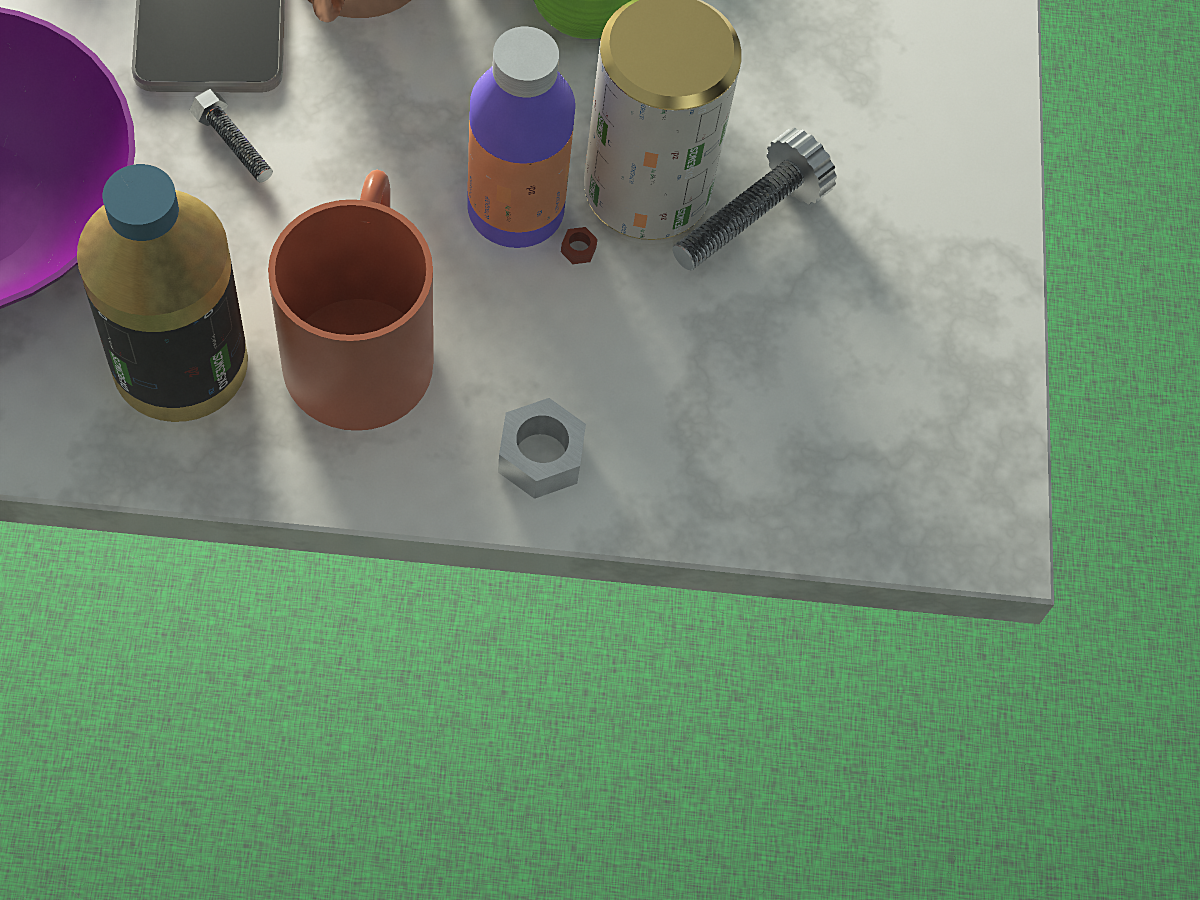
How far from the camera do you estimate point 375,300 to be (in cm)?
99.3

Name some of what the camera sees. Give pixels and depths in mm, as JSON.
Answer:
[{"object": "bottle", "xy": [163, 296], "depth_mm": 865}, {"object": "bolt", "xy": [786, 177], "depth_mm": 1018}]

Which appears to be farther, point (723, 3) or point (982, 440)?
point (723, 3)

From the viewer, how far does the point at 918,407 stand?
99.4 centimetres

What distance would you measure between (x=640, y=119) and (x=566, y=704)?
37.95 inches

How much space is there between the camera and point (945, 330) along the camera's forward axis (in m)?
1.015

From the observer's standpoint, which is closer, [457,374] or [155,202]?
[155,202]

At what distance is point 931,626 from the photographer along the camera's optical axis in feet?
6.142

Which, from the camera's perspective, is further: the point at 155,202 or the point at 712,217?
the point at 712,217

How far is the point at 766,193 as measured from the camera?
3.320ft

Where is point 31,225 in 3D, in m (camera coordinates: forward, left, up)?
(0.997, 0.282, 0.111)

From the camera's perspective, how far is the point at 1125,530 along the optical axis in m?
1.930

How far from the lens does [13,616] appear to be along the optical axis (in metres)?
1.811

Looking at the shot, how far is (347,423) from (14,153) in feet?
0.751

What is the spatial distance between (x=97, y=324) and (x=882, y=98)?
43.3 cm

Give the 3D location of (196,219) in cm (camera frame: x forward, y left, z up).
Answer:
(87.1, 17.5, 10.0)

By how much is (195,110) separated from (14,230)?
11.0 centimetres

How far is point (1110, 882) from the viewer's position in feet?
5.837
